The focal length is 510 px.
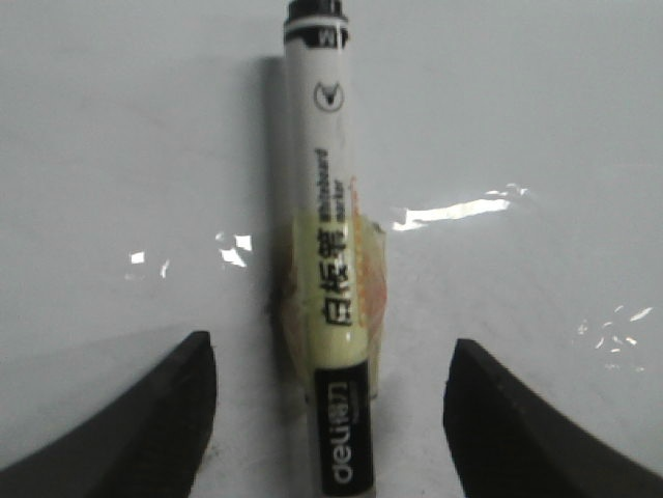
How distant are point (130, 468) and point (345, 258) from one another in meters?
0.059

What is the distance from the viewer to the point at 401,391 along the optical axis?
14.0 centimetres

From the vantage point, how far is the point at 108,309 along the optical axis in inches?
4.34

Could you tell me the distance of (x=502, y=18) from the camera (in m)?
0.147

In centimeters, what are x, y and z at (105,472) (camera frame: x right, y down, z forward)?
(-2.8, 3.0, 6.4)

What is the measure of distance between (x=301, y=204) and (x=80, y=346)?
5.5 centimetres

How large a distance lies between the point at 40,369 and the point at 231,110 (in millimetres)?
69

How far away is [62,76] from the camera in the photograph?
0.105 meters

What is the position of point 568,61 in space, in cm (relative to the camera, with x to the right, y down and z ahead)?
(7.2, -5.1, 15.8)

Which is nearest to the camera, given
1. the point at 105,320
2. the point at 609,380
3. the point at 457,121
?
the point at 105,320

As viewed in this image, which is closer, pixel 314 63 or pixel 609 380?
pixel 314 63

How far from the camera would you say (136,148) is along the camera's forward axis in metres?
0.111

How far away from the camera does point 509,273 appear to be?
0.153 m

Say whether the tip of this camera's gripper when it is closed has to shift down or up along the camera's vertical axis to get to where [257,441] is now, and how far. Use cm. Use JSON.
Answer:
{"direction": "down", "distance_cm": 1.8}

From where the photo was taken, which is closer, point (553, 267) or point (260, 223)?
point (260, 223)

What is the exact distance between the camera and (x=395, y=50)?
0.134 metres

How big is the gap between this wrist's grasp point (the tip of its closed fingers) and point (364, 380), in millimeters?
8

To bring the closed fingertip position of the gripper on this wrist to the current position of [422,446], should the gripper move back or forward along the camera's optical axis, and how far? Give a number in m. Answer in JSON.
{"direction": "forward", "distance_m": 0.027}

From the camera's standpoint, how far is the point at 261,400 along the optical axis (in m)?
0.124

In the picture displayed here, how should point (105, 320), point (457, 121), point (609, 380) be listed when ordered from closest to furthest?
point (105, 320) < point (457, 121) < point (609, 380)

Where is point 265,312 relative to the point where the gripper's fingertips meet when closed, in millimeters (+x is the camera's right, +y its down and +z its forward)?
(-16, -12, 8)

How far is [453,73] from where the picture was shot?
0.465 feet

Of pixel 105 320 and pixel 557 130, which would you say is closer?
pixel 105 320

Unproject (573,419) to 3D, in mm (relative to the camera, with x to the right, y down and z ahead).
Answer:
(77, 61, 165)

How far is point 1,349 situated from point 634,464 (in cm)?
11.3

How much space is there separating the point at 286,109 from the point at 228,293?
47 mm

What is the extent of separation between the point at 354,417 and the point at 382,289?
0.035 meters
